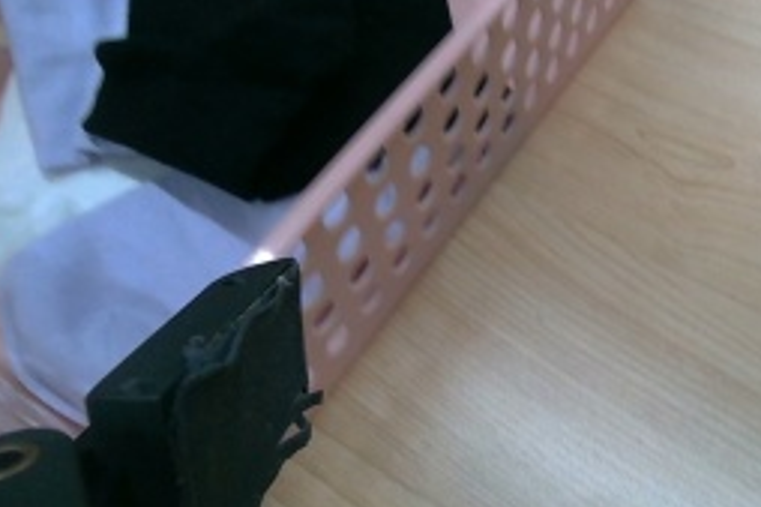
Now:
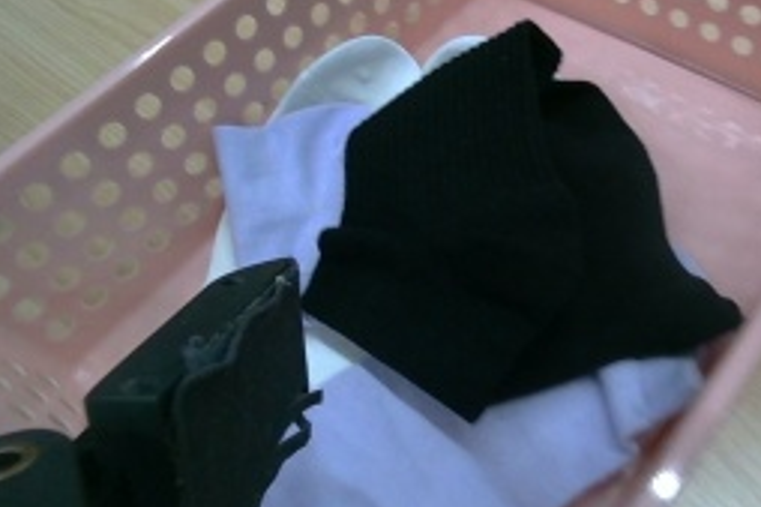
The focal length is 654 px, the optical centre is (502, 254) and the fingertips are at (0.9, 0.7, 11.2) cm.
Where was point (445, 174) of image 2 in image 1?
out of view
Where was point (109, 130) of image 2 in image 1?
out of view
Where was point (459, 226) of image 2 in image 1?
[234, 22]
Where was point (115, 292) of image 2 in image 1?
out of view
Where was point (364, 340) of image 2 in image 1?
[145, 145]
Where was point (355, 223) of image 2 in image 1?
[135, 36]
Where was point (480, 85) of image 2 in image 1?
out of view
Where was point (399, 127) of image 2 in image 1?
out of view
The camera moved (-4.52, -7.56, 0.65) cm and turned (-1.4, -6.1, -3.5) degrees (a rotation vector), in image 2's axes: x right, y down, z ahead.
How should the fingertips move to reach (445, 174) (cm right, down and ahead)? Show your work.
In image 1: out of view, so can't triangulate
Depth by eye: about 21.9 cm
Right of the camera = (x - centre x) * depth / focal length = (445 - 502) * 21.9 / 654 = -1.9 cm
Down from the camera = (y - centre y) * depth / focal length = (174 - 254) * 21.9 / 654 = -2.7 cm
From the fingertips = (right, down, depth) - fingertips = (-1.9, -2.7, 21.9) - (0.9, 0.7, 11.2) = (-2.8, -3.4, 10.7) cm
Between the fingers? no
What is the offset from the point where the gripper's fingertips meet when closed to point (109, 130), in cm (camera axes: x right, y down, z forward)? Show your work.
In image 1: out of view, so can't triangulate
Depth by eye: about 21.4 cm
Right of the camera = (x - centre x) * depth / focal length = (109 - 502) * 21.4 / 654 = -12.9 cm
Down from the camera = (y - centre y) * depth / focal length = (130 - 254) * 21.4 / 654 = -4.1 cm
From the fingertips = (right, down, depth) - fingertips = (-12.9, -4.1, 21.4) - (0.9, 0.7, 11.2) = (-13.8, -4.8, 10.2) cm
Between the fingers? no
